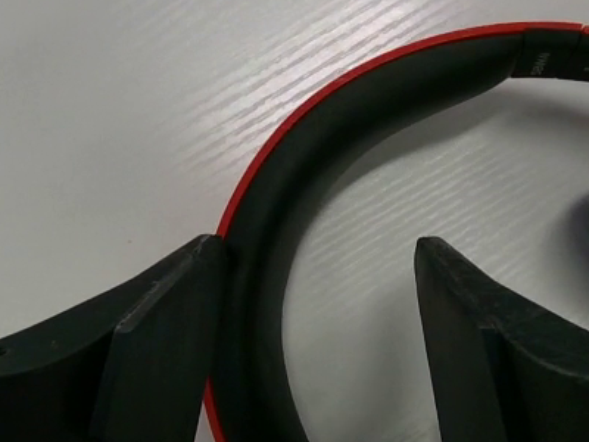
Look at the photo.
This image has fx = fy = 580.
Operator: Based on this photo, what's the distance between pixel column 370, row 159 and pixel column 516, row 382? I need it in millimetres.
Robot: About 122 mm apart.
Operator: Based on this photo, what's the distance between pixel column 25, row 242 and pixel column 314, row 155? I need it in millimetres.
Robot: About 97 mm apart.
Operator: Based on this photo, what's the distance between pixel column 190, row 83 and pixel column 326, row 398? I need it in millimetres.
Robot: About 109 mm apart.
Operator: Is it pixel column 516, row 382 or pixel column 326, row 398 that's closer to the camera?
Robot: It looks like pixel column 516, row 382 is nearer.
Operator: please estimate depth for pixel column 370, row 159
I need it in millimetres.
Robot: The depth is 184 mm.
Operator: How much distance separates the camera from pixel column 314, row 155? I need it in millimetres.
Robot: Somewhere near 164 mm.
